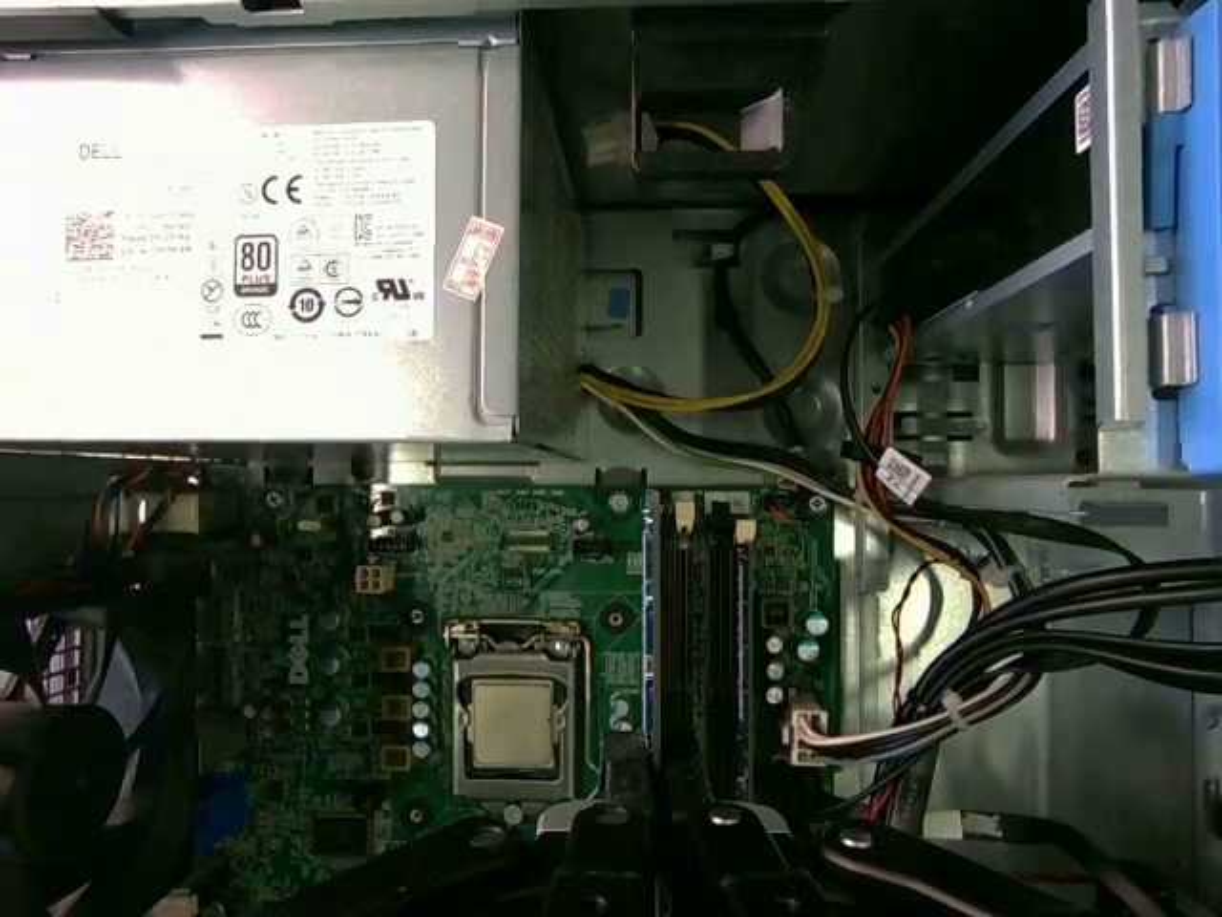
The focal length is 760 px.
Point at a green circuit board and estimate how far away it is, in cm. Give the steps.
Position in the image: (426, 650)
Edge pixels: (230, 700), (642, 696)
Apparent size = √((642 - 230)² + (700 - 696)²) = 412 px
True size ≈ 15.7 cm
Depth = focal length · true size / apparent size = 760 · 15.7 / 412 = 29.0 cm
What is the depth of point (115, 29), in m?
0.14
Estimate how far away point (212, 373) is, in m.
0.15
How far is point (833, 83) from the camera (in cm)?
17.5
